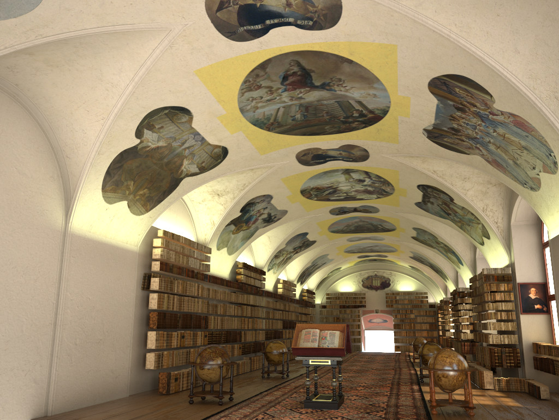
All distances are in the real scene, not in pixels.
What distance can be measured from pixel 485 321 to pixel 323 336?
14.3 meters

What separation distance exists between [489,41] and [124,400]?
11.8 metres

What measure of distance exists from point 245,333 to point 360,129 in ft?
39.2

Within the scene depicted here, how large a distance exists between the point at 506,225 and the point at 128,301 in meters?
12.3

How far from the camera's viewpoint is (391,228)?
26960mm

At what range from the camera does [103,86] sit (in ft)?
32.8

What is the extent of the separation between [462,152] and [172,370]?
1142 cm

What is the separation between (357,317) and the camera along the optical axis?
4075 cm

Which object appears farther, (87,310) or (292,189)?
(292,189)

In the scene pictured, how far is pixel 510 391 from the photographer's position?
14.9 m

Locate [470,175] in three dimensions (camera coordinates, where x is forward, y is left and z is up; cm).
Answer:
(1551, -613, 142)

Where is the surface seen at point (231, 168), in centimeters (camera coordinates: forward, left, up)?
(1539, 154, 164)

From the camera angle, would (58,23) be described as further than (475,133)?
No

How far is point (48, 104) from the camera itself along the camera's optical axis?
10.3 metres

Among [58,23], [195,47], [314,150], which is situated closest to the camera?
[58,23]

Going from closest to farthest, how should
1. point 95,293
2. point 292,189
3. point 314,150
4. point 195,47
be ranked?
point 195,47 < point 95,293 < point 314,150 < point 292,189

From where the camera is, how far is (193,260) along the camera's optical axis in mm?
16788

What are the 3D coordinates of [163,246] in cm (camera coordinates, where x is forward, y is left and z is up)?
(1487, 356, -83)

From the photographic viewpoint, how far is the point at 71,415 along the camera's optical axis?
1045cm

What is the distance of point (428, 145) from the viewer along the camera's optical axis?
44.8 feet

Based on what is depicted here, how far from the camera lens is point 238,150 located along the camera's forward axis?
14.5 m

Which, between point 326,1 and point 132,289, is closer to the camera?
point 326,1

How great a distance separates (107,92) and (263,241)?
16.1 meters
